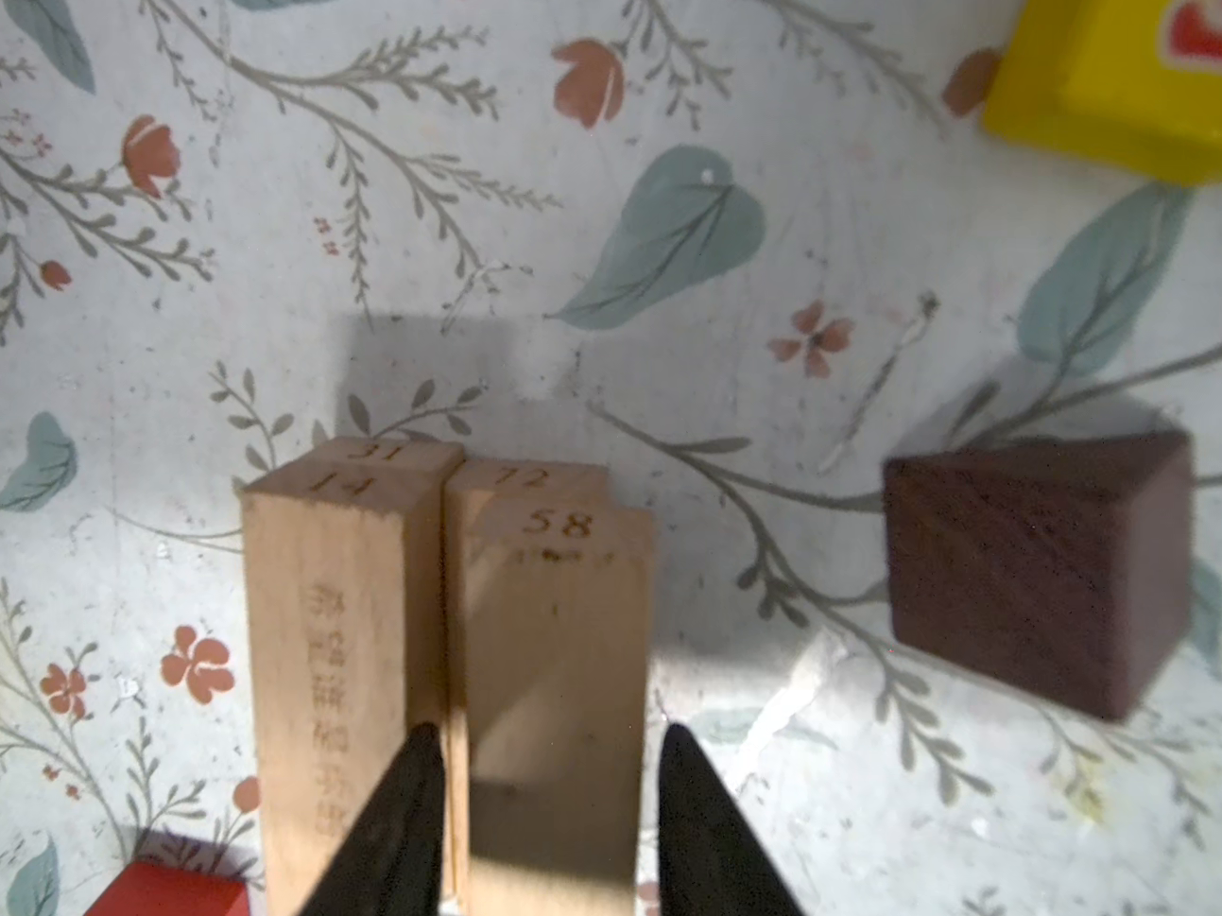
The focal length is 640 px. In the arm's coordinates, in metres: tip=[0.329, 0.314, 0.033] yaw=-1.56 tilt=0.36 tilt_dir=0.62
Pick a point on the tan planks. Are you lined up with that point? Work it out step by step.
Tan planks: at (353, 629)
Spot straight below the gripper: (544, 760)
Error right in the picture ≈ -0.025 m
Error up in the picture ≈ 0.021 m
Picture right, in the arm's axes = (cos(yaw), sin(yaw)) = (cos(-1.56), sin(-1.56)) = (0.011, -1.000)
Picture up, in the arm's axes = (-sin(yaw), cos(yaw)) = (1.000, 0.011)
Move = error right · picture right + error up · picture up = -0.025 · (0.011, -1.000) + 0.021 · (1.000, 0.011) = (0.021, 0.025) m
New position = tip + move = (0.329, 0.314) + (0.021, 0.025) = (0.350, 0.339) m
Length of the move = √(0.021² + 0.025²) = 0.033 m
Lined up (within 0.02 m)? 0.033 ≥ 0.02, so no
